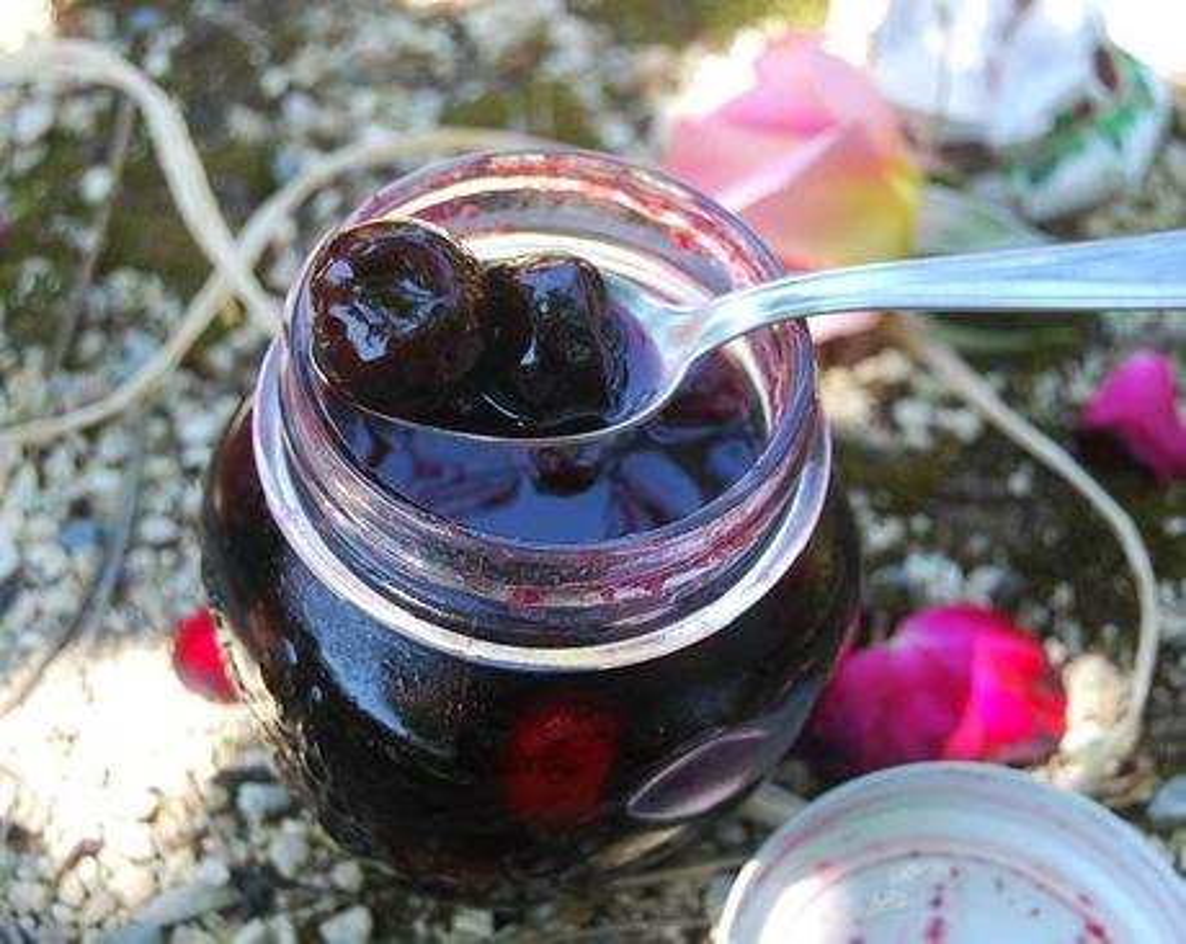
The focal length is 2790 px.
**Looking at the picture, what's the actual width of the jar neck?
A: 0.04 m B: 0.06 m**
B

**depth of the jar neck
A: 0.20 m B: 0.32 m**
B

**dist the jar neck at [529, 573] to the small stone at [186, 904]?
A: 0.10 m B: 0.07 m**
A

